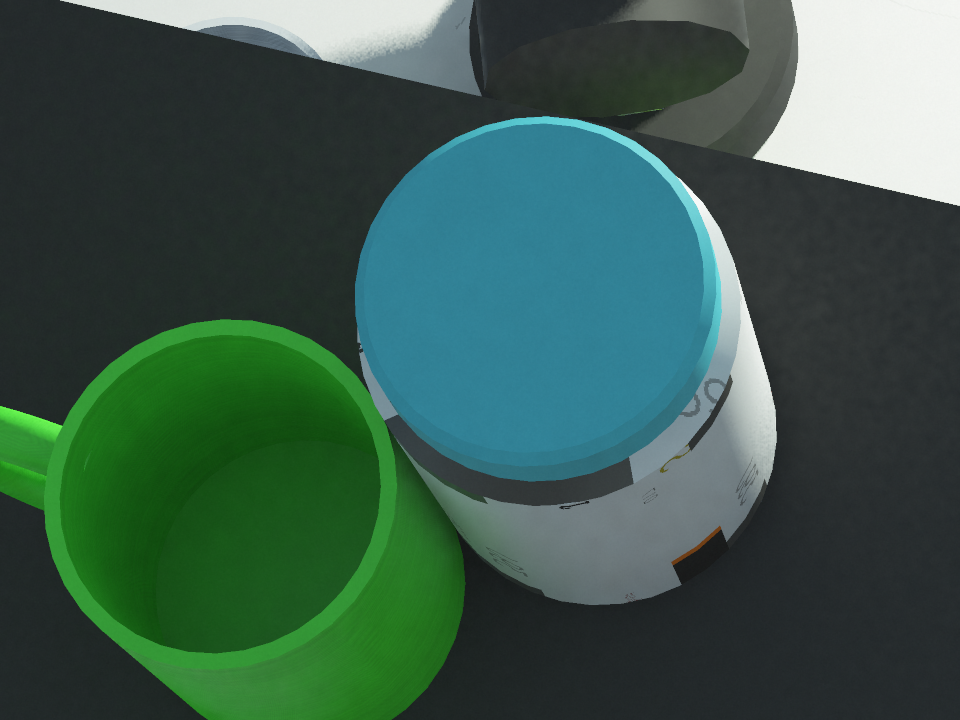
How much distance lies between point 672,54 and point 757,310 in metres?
0.539

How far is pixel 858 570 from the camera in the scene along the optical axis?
79.2 centimetres

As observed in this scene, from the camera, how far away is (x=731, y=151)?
1.437 m

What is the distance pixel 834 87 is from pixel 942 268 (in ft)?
2.184

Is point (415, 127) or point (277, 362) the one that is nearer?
point (277, 362)

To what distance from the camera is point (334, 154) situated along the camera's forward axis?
2.733ft

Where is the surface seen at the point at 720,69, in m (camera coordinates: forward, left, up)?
(1.360, -0.083, 0.100)

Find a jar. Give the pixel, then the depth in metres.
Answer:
(567,359), 0.697 metres

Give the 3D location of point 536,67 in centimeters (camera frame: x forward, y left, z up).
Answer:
(134.0, -1.9, 9.9)

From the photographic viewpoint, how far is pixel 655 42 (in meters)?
1.328

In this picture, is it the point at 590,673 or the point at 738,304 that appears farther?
the point at 590,673

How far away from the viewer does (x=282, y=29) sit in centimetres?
139.4

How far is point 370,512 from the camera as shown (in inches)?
31.75

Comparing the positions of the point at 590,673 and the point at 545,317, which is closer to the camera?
the point at 545,317

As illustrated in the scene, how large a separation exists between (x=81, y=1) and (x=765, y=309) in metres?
0.752

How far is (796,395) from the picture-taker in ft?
2.638

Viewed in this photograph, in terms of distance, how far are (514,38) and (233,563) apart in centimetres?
53.9

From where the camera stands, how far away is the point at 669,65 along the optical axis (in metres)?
1.351
